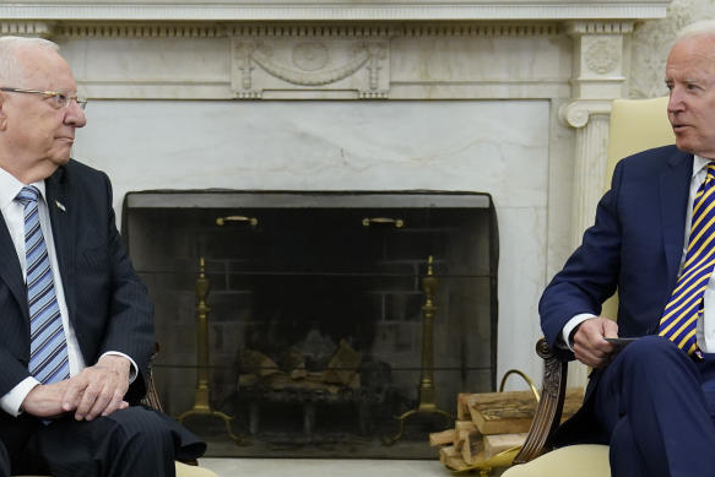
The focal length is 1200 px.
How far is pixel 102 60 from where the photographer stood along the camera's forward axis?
4478 mm

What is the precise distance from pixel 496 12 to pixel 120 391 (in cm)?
252

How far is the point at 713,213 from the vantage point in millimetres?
2494

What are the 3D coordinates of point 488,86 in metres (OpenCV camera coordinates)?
(0.49, -0.57, 4.53)

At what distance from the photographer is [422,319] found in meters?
4.48

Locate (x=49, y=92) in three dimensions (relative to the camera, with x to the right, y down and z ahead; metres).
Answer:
(-0.62, -0.29, 2.40)

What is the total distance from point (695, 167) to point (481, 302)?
1944 millimetres

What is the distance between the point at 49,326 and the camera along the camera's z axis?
92.0 inches

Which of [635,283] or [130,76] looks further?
[130,76]

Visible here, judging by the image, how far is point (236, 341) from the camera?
4486mm

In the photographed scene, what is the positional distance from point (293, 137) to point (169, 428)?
248 centimetres

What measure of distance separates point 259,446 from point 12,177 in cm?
221

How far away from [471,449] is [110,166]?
1.72m

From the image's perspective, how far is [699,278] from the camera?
2438 millimetres

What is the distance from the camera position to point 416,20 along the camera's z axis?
4.35m

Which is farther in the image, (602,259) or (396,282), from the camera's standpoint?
(396,282)

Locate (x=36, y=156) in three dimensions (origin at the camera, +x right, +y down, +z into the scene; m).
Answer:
(-0.65, -0.17, 2.42)

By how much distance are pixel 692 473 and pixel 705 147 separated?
0.81 m

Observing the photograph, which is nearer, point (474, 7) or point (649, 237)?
point (649, 237)

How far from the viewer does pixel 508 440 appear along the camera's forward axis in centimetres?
396

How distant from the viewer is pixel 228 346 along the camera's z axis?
4492mm
